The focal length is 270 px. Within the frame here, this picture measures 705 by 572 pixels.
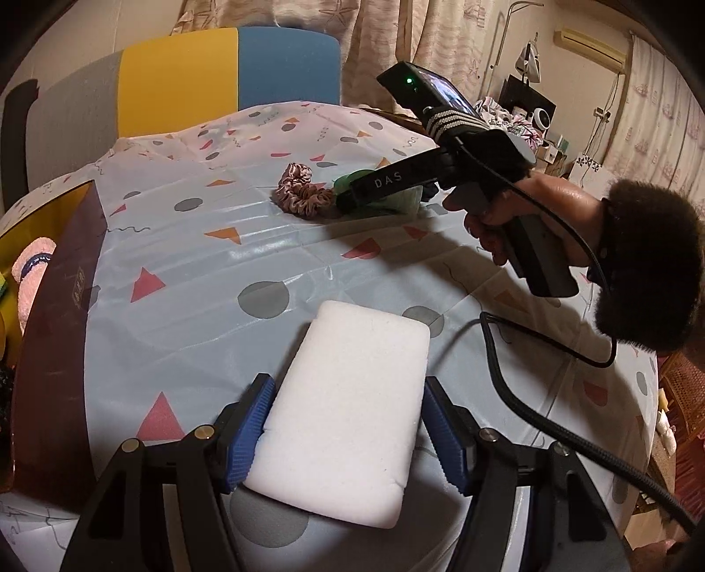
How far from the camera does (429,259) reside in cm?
21.7

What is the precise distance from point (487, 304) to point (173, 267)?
234mm

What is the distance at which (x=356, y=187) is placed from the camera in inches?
7.74

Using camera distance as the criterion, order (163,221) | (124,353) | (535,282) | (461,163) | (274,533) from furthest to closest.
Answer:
(163,221) > (535,282) > (461,163) > (124,353) > (274,533)

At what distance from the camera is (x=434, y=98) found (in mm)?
138

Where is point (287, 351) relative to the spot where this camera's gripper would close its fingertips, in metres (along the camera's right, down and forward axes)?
(-0.029, -0.012, 0.003)

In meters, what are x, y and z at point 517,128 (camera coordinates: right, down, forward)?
(1.067, -1.119, 1.161)

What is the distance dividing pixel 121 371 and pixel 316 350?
0.354 ft

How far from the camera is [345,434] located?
0.089 meters

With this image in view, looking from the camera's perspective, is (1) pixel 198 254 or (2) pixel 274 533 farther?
(1) pixel 198 254

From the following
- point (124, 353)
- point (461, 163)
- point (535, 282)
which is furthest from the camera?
point (535, 282)

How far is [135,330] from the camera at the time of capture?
4.79 inches

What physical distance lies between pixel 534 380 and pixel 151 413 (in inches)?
8.70

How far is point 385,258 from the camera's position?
206 millimetres

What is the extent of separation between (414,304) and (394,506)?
0.421ft

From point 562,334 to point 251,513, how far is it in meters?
0.254

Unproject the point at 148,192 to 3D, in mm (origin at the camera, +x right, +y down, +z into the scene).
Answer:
(-243, -141, 246)

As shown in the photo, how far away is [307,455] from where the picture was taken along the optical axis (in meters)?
0.083

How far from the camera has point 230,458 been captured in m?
0.065

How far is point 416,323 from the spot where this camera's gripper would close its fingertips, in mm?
44

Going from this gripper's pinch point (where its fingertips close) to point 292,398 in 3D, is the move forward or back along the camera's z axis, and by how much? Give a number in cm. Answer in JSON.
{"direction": "back", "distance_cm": 3.2}

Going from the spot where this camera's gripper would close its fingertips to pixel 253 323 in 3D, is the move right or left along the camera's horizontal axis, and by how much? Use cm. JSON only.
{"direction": "left", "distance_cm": 5.0}

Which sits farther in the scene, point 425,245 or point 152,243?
point 425,245

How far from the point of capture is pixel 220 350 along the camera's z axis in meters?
0.126

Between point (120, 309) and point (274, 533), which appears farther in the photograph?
point (120, 309)

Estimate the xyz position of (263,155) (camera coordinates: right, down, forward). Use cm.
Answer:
(-14.8, -27.1, 41.3)

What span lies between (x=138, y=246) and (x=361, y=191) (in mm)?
188
